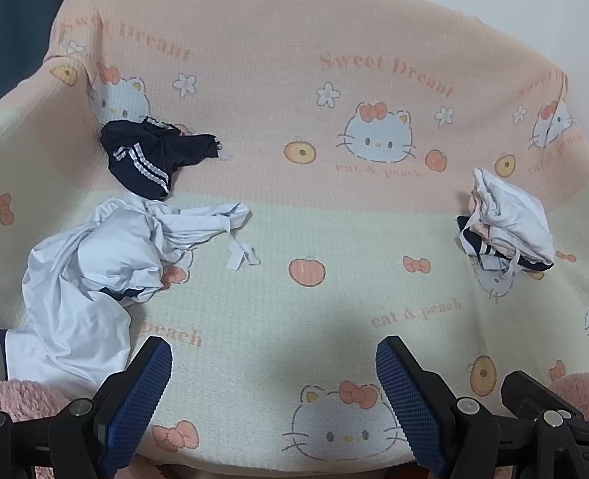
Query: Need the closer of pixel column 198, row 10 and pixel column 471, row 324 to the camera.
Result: pixel column 471, row 324
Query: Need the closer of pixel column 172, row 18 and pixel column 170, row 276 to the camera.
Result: pixel column 170, row 276
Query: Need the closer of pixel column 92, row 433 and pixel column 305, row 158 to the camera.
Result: pixel column 92, row 433
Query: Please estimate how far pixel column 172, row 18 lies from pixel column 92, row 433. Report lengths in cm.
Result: 72.9 centimeters
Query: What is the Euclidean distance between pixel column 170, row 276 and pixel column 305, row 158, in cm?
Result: 40.0 centimeters
